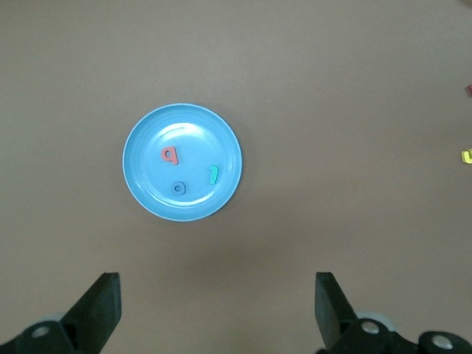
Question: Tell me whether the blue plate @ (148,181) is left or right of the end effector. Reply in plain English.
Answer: To line up with the blue plate @ (148,181), the gripper must shift left.

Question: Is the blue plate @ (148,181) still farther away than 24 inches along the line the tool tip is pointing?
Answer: no

